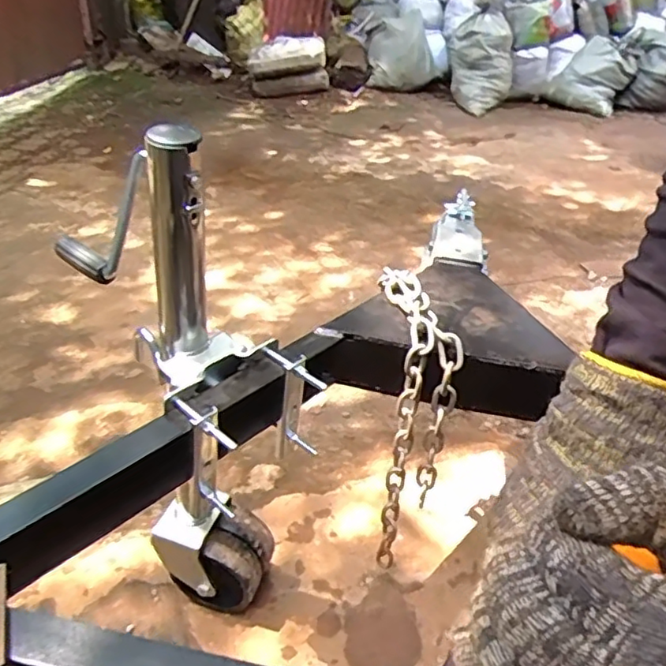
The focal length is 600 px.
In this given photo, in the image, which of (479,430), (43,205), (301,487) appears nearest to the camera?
(301,487)

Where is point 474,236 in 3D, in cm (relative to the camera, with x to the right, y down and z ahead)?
(25.4, -17.4, 108.2)

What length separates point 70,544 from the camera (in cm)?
59.1

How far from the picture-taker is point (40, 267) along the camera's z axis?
2107 millimetres

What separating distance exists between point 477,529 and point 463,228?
0.569m

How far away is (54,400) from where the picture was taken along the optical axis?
151.4 cm

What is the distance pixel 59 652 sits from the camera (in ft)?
1.457

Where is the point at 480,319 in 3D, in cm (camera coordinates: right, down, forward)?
(21.2, -1.9, 86.2)

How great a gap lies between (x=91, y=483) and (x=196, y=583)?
44.4 centimetres

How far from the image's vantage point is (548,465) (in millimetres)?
278

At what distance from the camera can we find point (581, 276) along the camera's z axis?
7.422 ft

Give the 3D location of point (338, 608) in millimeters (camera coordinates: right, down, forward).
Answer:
(10, 459, 1002)

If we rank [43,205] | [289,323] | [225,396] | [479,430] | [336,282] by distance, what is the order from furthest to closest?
[43,205]
[336,282]
[289,323]
[479,430]
[225,396]

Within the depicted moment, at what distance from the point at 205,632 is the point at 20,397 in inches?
33.71

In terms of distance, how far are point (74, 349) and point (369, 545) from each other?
106.3cm

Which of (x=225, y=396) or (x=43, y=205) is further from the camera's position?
(x=43, y=205)

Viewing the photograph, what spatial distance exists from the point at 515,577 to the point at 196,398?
53.2 cm

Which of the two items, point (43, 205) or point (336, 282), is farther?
point (43, 205)

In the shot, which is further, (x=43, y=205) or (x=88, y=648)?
(x=43, y=205)

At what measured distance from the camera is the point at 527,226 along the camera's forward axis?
8.993 feet

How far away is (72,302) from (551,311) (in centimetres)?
157.3

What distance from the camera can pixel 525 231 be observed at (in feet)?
8.847

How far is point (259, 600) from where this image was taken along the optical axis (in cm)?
100.5
